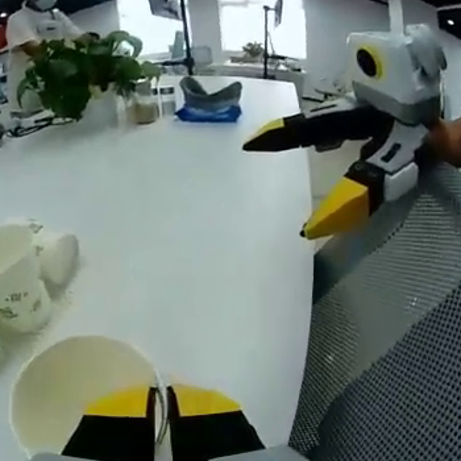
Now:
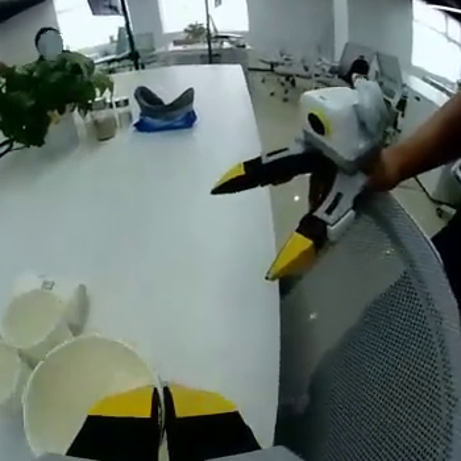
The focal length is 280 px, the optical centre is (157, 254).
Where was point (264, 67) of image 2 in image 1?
[317, 97]
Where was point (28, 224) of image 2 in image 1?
[44, 186]
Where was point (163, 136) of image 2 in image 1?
[205, 126]
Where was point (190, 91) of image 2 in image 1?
[237, 85]
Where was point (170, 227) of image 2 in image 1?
[195, 203]
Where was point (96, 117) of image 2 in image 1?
[139, 102]
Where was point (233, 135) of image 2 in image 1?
hidden
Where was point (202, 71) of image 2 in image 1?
[254, 82]
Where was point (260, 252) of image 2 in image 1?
[295, 242]
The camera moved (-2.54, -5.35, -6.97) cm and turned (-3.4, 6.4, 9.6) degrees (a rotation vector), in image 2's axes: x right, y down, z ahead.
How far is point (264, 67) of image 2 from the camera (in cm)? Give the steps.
Same point in image 1: (317, 97)
Lens distortion: too large to triangulate
Estimated depth ~ 389.2 cm
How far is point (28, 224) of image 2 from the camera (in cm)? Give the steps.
Same point in image 1: (44, 186)
Lens distortion: too large to triangulate
Estimated depth ~ 52.5 cm
